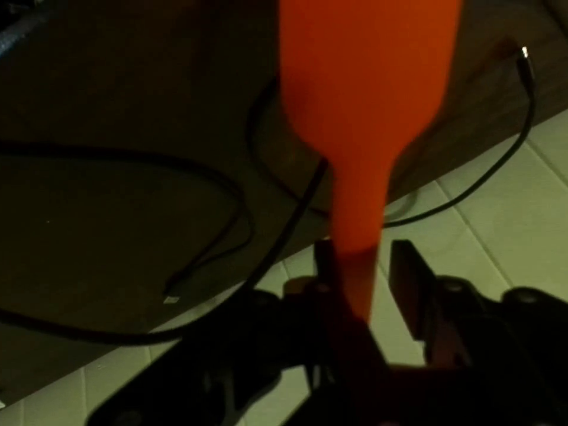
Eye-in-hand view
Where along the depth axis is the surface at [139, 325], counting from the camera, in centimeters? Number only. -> 42.9
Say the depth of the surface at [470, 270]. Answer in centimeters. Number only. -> 37.5
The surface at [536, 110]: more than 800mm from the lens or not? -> No
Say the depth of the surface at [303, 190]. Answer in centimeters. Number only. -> 34.4
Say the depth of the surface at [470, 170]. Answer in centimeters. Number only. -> 41.4
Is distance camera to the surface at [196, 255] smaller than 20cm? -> No
